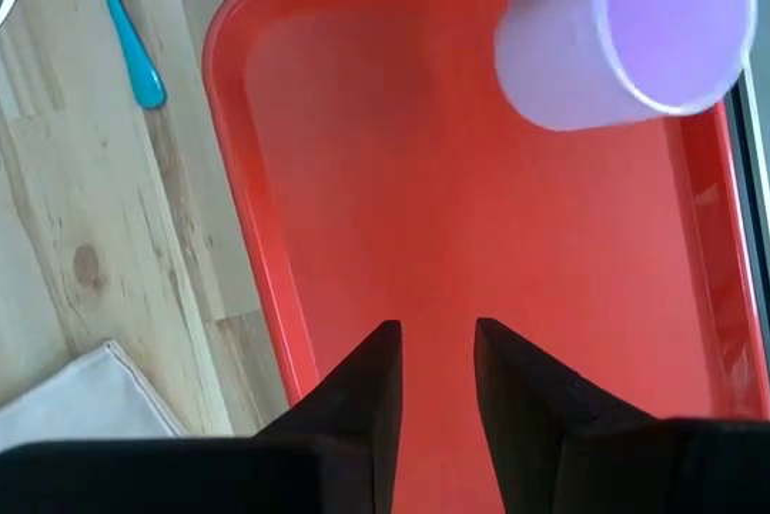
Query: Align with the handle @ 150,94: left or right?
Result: Left, judging by the image.
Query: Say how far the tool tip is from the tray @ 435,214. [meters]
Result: It's 0.236 meters.
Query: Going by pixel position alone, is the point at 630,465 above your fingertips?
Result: No.
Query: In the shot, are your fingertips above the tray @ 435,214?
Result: No.
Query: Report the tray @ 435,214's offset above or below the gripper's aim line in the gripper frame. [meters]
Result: Shift 0.031 meters down.
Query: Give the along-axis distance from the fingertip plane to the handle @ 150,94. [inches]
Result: It's 9.3 inches.
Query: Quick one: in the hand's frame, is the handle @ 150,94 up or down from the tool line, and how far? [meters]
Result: Shift 0.052 meters up.
